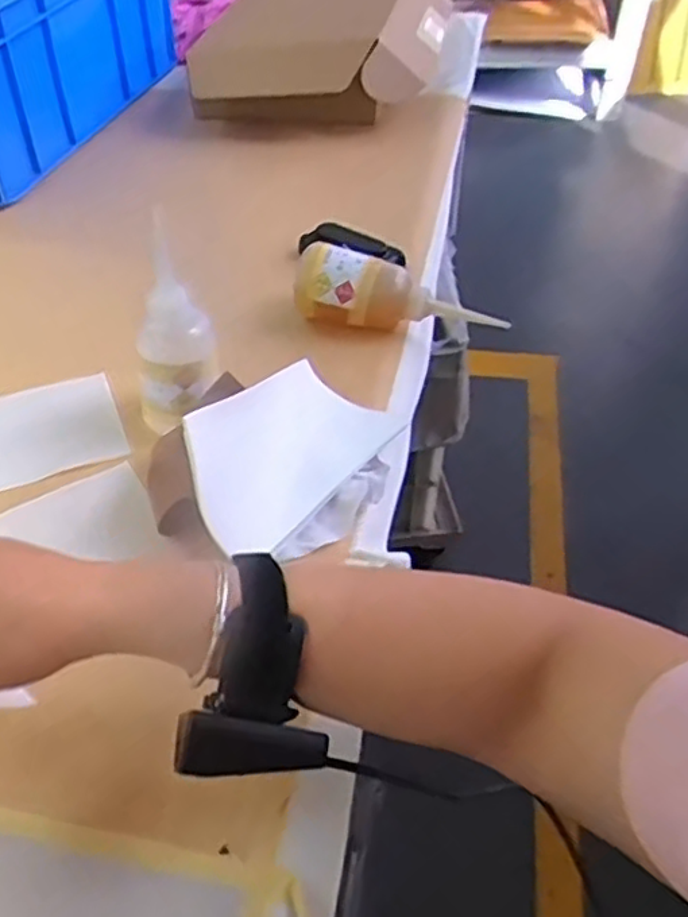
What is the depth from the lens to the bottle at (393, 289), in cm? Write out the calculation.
Edge pixels: (293, 284), (511, 325)
Real size across the view ≈ 19.4 cm
Size in the image = √((511 - 293)² + (325 - 284)²) = 222 px
Focal length ≈ 780 px
Depth = focal length · real size / size in the image = 780 · 19.4 / 222 = 68.2 cm
